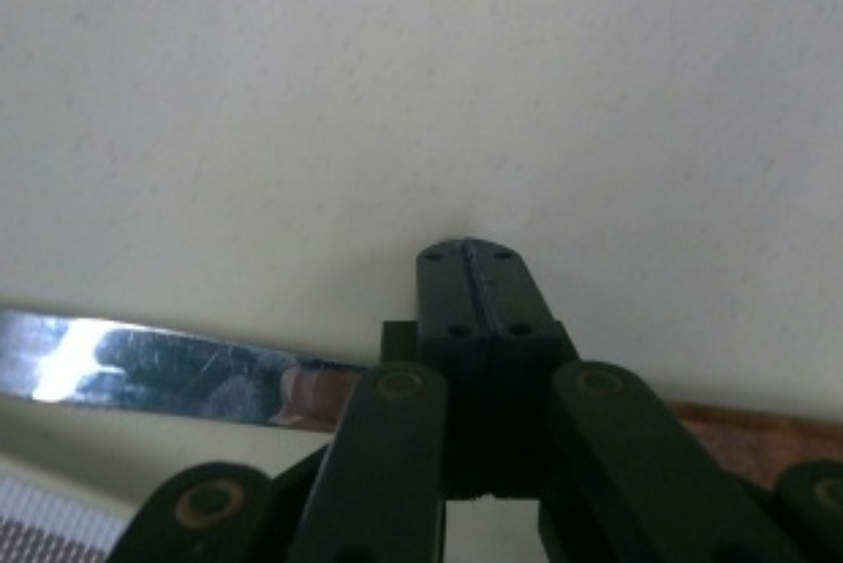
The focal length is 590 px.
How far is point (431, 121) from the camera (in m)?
0.115
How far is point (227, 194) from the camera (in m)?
0.113
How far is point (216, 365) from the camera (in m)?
0.116
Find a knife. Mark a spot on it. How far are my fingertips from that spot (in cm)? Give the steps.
Where the fingertips would meet: pixel (466, 287), depth ≈ 11.4 cm
Knife: pixel (115, 365), depth ≈ 11.5 cm
Forward = object depth - fingertip depth = 11.5 - 11.4 = 0.1 cm
Right of the fingertips ≈ -6.8 cm
Down from the fingertips ≈ 1.6 cm
Total distance = sqrt(forward^2 + right^2 + down^2) = sqrt(0.1^2 + (-6.8)^2 + 1.6^2) = 7.0 cm
